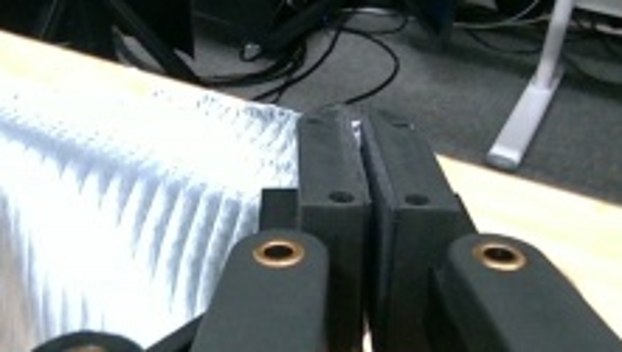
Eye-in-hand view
Prompt: I'd like the distance from the camera to point x=316, y=18. Give it in cm. No need to be exact.
Response: 173

Prompt: Of point x=541, y=198 and point x=505, y=249, which lies nearer to the camera?
Response: point x=505, y=249

Prompt: Please identify which of point x=15, y=60 and point x=7, y=21 is nearest the camera.
Response: point x=15, y=60

Prompt: What's the camera's distance to point x=319, y=130? Give it in cm. No need to be exact.
Response: 10

Prompt: Tell me the distance from the viewpoint to point x=330, y=190. Give it in cm. No need to be exact.
Response: 8

